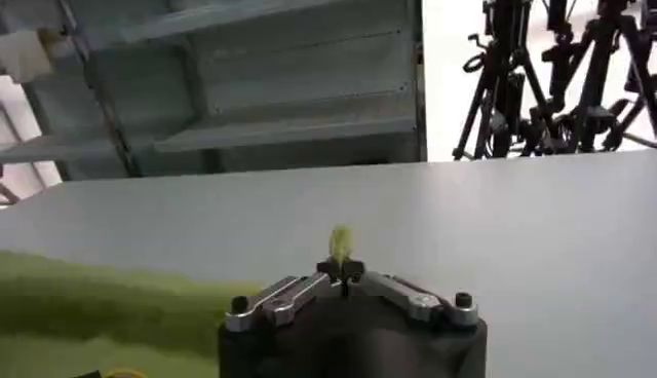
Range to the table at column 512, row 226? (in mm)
342 mm
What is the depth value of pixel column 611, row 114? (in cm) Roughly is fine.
101 cm
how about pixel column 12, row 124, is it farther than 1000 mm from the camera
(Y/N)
Y
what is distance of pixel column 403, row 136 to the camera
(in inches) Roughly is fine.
52 in
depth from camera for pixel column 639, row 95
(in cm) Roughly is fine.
107 cm
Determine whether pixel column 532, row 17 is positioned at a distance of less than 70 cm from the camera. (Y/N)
N
